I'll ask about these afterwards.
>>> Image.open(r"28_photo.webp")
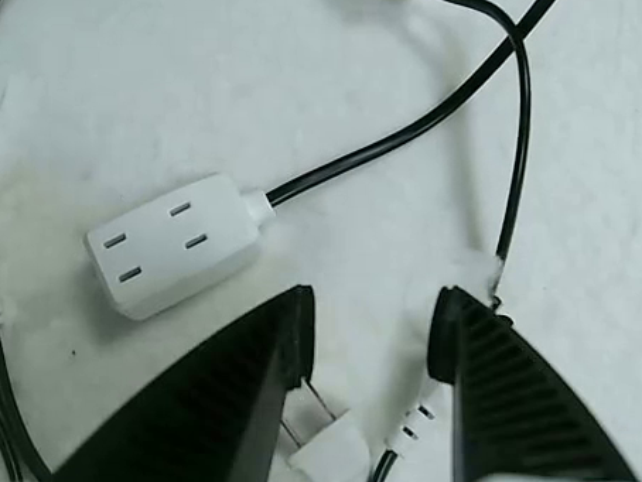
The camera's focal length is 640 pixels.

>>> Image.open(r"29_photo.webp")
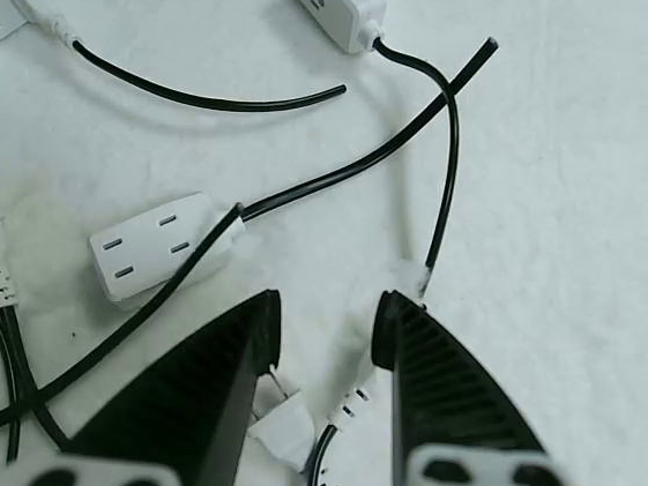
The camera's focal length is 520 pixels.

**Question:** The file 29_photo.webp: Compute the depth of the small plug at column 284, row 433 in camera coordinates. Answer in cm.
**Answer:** 17.9 cm

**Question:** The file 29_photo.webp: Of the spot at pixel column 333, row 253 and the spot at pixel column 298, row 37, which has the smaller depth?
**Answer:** The spot at pixel column 333, row 253

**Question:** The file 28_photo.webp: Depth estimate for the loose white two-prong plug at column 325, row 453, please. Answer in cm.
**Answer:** 18.1 cm

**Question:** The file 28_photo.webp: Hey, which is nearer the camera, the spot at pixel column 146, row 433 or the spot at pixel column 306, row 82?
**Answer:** The spot at pixel column 146, row 433

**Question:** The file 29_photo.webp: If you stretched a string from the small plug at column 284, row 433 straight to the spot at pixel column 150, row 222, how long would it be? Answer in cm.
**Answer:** 9.0 cm

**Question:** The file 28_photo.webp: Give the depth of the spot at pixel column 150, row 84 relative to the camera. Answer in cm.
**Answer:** 23.6 cm

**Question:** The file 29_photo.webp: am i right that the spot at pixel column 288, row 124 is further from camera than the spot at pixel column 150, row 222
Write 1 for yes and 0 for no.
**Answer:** 1

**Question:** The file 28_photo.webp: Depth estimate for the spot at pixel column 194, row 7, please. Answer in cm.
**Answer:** 24.5 cm

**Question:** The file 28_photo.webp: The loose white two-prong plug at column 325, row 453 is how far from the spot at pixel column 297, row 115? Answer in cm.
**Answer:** 11.5 cm

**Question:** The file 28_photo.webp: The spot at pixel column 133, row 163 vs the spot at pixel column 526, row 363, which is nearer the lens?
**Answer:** The spot at pixel column 526, row 363

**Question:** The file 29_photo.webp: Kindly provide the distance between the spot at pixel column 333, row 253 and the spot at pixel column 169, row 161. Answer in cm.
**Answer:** 8.1 cm

